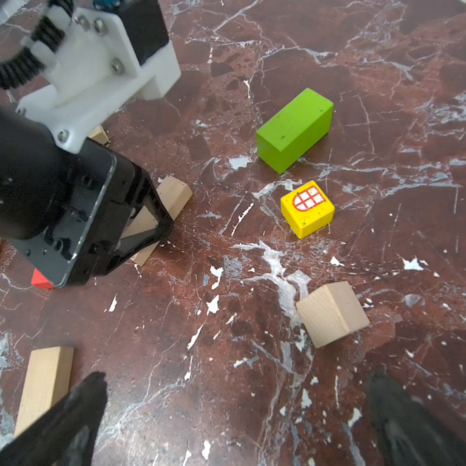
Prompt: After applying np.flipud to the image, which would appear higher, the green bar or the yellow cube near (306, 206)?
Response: the yellow cube

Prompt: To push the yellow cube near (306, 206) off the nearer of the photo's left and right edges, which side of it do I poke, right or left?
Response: left

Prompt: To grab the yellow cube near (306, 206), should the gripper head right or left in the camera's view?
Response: right

